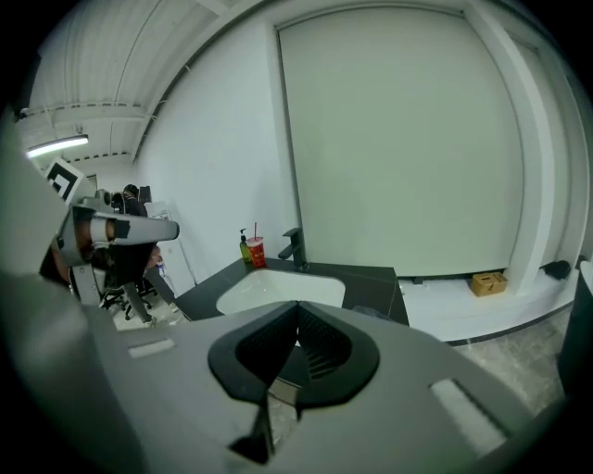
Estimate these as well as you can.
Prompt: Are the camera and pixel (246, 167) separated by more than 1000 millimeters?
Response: Nope.

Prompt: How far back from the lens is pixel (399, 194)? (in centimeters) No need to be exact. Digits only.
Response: 61

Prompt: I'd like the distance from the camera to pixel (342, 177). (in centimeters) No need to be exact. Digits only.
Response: 70

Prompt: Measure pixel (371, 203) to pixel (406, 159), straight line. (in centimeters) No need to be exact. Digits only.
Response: 29

